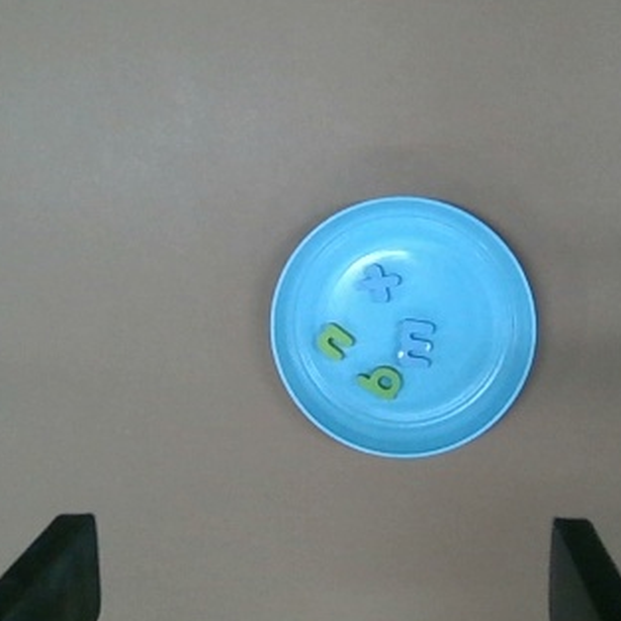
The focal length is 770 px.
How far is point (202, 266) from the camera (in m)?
0.61
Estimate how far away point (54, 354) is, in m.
0.62
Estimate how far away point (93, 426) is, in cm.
63.1
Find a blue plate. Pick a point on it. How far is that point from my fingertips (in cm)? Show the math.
Where the fingertips would meet: at (324, 561), depth ~ 16.4 cm
Blue plate: at (402, 331), depth ~ 59.7 cm
Forward = object depth - fingertip depth = 59.7 - 16.4 = 43.3 cm
Right of the fingertips ~ 3.4 cm
Down from the fingertips ~ -1.6 cm
Distance = sqrt(forward**2 + right**2 + down**2) = sqrt(43.3**2 + 3.4**2 + (-1.6)**2) = 43.5 cm
